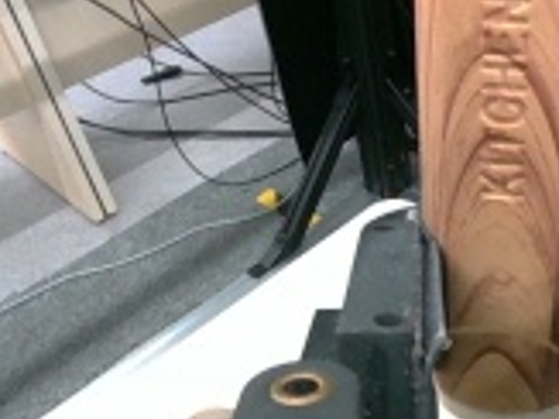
The spot at column 495, row 8 — depth?
a. 0.04 metres
b. 0.08 metres
c. 0.02 metres
d. 0.01 metres
-> b. 0.08 metres
Find the depth of the spot at column 193, row 63.
a. 4.23 metres
b. 2.35 metres
-> b. 2.35 metres
Give me the range from the camera to the spot at column 385, row 331.
a. 0.11 metres
b. 0.08 metres
c. 0.05 metres
-> b. 0.08 metres
What depth does the camera see the wooden handle at column 519, row 97 at?
a. 0.08 metres
b. 0.16 metres
-> a. 0.08 metres
